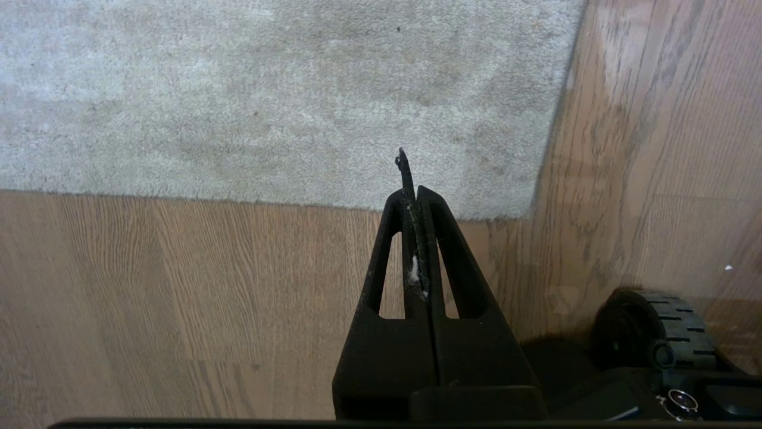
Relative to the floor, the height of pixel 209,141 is 1.5 cm.
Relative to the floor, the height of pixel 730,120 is 0.0 cm.
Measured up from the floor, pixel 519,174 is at 1.7 cm.
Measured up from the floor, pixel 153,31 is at 1.6 cm.
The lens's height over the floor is 45.5 cm.
